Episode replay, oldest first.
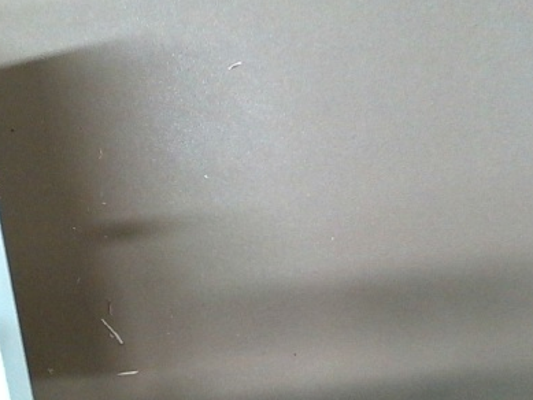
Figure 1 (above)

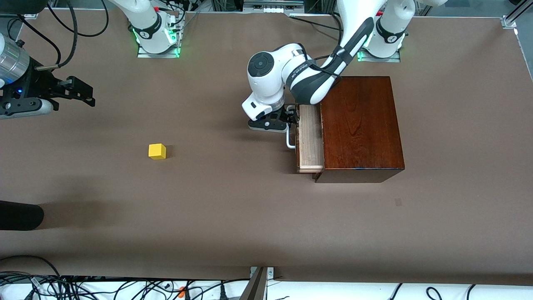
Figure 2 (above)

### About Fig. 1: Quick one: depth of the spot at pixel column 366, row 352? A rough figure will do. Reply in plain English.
About 26 centimetres from the camera.

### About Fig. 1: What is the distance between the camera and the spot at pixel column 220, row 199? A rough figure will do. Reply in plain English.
Depth: 26 centimetres.

